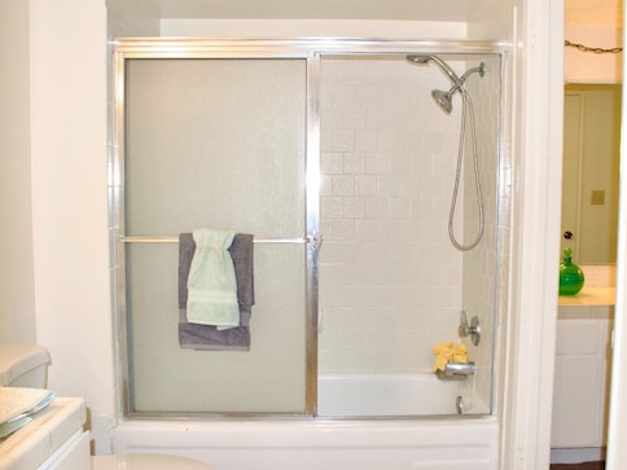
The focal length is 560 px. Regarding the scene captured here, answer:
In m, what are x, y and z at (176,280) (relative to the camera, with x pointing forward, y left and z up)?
(2.45, 0.58, -0.19)

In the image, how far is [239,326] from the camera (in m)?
2.40

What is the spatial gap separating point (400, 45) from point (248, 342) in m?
1.39

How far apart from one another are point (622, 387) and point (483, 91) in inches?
66.0

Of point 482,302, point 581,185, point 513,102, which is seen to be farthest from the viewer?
point 581,185

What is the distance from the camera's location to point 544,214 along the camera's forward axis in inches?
78.8

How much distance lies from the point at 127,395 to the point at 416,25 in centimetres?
234

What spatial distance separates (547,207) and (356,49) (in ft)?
3.23

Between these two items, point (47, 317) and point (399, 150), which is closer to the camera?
point (47, 317)

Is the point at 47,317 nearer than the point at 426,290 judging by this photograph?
Yes

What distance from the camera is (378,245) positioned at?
3.22m

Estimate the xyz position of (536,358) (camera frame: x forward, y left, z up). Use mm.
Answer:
(2054, -828, -456)

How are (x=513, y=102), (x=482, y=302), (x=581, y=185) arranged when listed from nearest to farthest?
1. (x=513, y=102)
2. (x=482, y=302)
3. (x=581, y=185)

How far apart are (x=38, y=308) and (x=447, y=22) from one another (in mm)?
2449

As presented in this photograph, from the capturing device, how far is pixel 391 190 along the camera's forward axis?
10.5 feet

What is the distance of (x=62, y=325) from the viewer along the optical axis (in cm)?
235

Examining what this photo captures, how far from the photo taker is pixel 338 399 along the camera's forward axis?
128 inches

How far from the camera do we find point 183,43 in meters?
2.32

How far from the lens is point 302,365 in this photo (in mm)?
2435

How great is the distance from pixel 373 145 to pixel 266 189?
39.2 inches

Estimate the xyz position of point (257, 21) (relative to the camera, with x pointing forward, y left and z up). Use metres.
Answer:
(3.09, 0.31, 1.17)

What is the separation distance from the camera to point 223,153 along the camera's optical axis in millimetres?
2408

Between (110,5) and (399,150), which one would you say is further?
(399,150)
